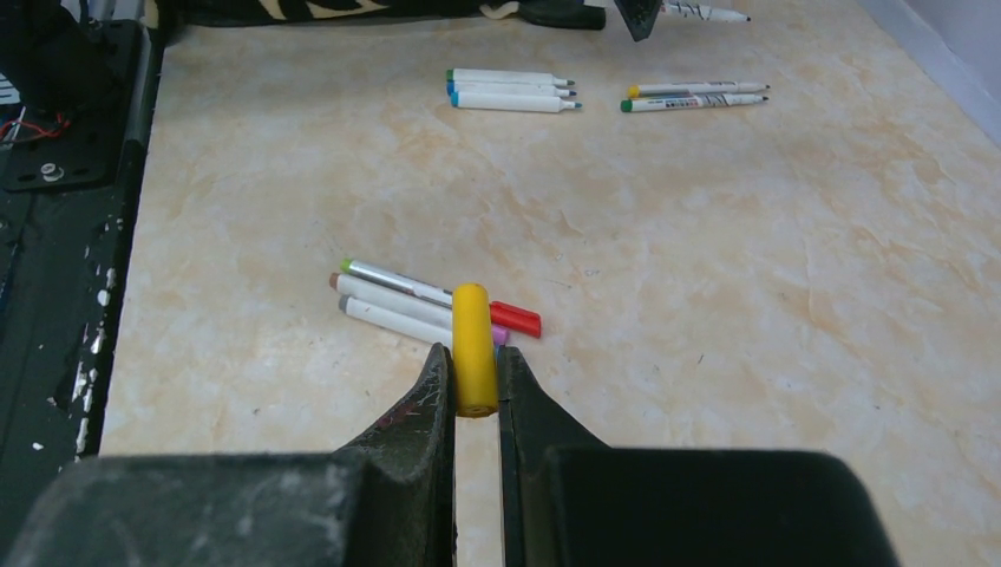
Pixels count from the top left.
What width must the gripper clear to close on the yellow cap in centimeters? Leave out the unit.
1.1

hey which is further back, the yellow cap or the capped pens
capped pens

